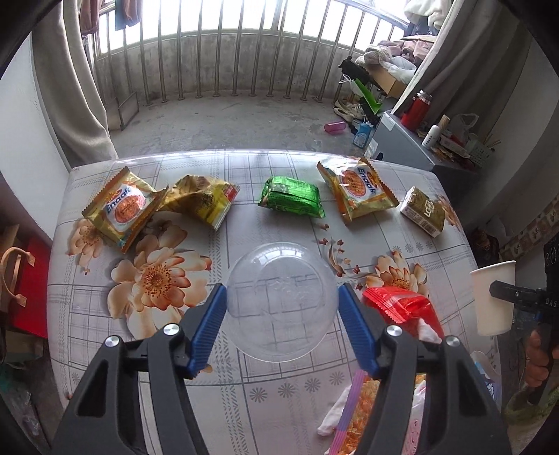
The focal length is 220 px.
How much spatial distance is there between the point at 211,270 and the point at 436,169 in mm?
790

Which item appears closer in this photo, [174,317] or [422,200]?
[174,317]

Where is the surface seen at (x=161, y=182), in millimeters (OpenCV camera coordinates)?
(-160, -73, 255)

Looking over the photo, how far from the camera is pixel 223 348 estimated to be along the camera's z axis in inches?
6.50

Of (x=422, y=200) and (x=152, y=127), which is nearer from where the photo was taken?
(x=422, y=200)

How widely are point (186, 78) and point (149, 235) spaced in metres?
1.68

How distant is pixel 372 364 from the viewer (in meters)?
0.06

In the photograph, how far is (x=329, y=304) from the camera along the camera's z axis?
11.2 cm

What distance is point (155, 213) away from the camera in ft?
0.74

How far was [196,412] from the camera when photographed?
5.03 inches

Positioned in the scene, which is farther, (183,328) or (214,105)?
(214,105)

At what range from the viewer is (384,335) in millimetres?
71

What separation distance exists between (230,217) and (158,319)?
5.33 inches

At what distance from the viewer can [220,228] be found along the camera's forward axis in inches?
9.07

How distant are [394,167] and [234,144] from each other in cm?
91.8

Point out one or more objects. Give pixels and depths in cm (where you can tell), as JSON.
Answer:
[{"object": "green pack", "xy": [292, 197], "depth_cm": 24.0}, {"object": "red wrapper", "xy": [402, 305], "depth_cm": 16.8}, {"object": "clear plastic dome lid", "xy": [282, 302]}, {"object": "yellow bag", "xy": [203, 201], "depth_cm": 21.2}, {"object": "flowered tablecloth", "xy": [157, 286], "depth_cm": 18.4}, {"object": "gold box", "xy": [425, 212], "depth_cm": 26.4}]

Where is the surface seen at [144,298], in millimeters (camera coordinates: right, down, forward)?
(-133, 61, 174)

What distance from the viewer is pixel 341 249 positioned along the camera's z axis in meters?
0.24
